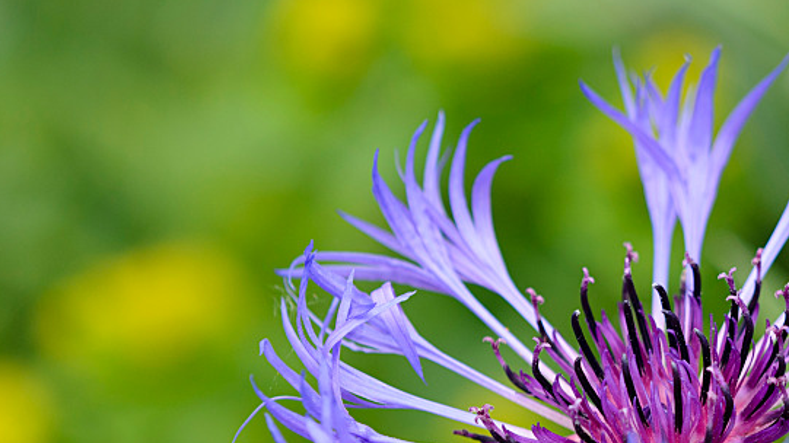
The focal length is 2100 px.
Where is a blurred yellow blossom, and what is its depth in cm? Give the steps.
Location: (145, 308)
Edge pixels: (38, 332), (247, 287)
Size in the image = sqrt((247 - 38)**2 + (332 - 287)**2) = 214 px
Physical size ~ 2.7 cm
Depth = focal length * physical size / size in the image = 2100 * 2.7 / 214 = 26.5 cm
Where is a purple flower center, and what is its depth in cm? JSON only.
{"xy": [657, 389], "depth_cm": 13.9}
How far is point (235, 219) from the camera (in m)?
0.278
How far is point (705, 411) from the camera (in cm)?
13.9
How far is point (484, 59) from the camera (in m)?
0.273
